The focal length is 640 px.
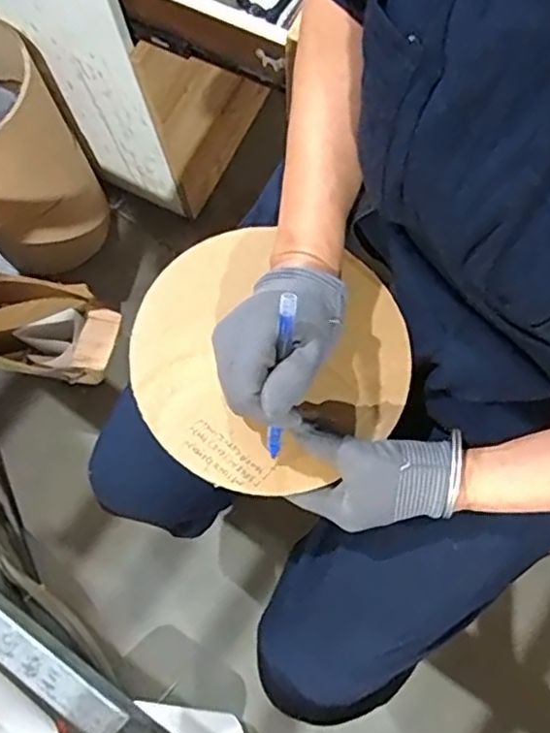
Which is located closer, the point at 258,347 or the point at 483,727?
the point at 258,347

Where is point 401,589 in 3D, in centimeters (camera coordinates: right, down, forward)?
(9.0, 15.9, 46.0)

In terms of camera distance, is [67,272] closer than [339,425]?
No

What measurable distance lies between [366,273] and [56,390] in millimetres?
694

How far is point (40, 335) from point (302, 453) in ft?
2.223

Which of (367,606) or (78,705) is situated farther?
(78,705)

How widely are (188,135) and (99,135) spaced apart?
144 millimetres

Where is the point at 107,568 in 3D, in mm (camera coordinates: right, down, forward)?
(-254, 306, 978)

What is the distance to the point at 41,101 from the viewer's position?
0.859m

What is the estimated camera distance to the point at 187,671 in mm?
948

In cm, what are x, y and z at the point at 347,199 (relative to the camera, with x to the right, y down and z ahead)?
(4.9, -11.2, 43.1)

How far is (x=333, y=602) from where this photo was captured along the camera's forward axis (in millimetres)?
473

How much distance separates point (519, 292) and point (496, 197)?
51 mm

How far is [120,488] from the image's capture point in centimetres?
53.2

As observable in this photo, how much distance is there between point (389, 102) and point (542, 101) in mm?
72

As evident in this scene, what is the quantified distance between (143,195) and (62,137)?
225 millimetres

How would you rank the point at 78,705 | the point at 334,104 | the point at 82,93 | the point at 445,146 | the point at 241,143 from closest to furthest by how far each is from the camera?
the point at 445,146 < the point at 334,104 < the point at 78,705 < the point at 82,93 < the point at 241,143

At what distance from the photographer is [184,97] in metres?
0.900

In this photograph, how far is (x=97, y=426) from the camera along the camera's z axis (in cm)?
101.2

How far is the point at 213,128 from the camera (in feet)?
3.472

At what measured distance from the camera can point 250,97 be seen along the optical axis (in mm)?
1120

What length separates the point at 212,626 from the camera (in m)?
0.957

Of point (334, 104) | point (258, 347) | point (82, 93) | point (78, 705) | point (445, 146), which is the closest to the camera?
point (445, 146)
